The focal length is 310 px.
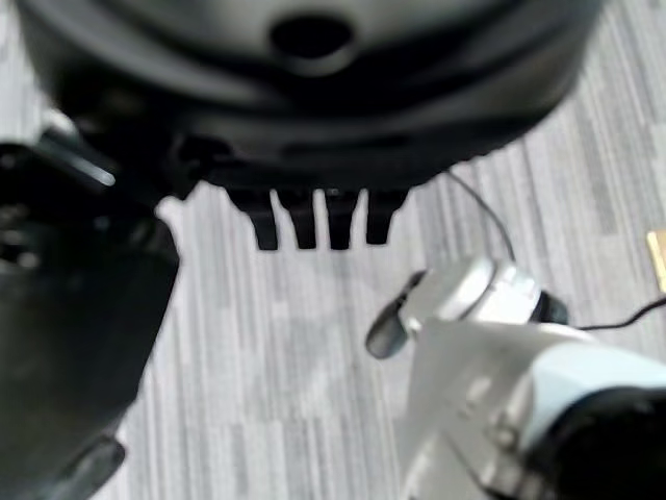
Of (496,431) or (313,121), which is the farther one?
(496,431)

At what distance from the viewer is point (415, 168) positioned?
0.225 ft

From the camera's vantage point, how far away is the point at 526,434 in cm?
9.3

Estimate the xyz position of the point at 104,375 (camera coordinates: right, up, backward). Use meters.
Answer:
(-0.061, -0.031, -0.084)

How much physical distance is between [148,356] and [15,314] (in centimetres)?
3.6

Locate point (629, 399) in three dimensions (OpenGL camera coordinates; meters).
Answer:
(0.074, -0.035, -0.078)

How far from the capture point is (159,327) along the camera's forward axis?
0.280 ft

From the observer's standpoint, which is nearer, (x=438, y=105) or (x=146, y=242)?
(x=438, y=105)

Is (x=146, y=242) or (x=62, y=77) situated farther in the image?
(x=146, y=242)

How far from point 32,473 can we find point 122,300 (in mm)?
55

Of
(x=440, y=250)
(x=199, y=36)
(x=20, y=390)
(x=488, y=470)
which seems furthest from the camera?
(x=440, y=250)

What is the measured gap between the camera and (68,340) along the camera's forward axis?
2.81 inches

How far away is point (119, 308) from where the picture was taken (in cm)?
7.3

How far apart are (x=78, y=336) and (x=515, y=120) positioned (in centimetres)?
10.3

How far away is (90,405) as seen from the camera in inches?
3.31

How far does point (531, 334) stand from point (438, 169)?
0.281ft

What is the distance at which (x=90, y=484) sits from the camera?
0.328 feet

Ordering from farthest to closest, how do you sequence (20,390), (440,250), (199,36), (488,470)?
(440,250) → (488,470) → (20,390) → (199,36)

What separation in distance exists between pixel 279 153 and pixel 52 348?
68 mm

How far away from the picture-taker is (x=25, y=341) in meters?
0.067

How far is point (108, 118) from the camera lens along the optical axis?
0.178ft

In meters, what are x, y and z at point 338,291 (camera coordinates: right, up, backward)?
(0.013, -0.063, -0.645)
